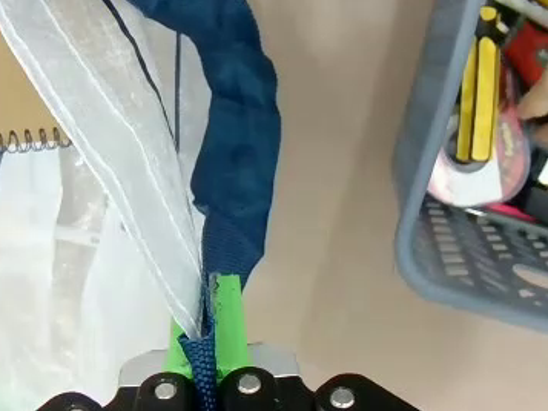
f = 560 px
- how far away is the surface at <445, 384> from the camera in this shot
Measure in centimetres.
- 36.5 cm
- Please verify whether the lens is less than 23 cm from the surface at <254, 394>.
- yes
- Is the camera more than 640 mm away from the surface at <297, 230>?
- no
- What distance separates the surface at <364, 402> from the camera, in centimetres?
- 10.1 cm
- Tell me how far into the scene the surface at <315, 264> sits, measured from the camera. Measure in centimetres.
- 35.2 cm
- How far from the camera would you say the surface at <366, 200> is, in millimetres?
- 340 mm
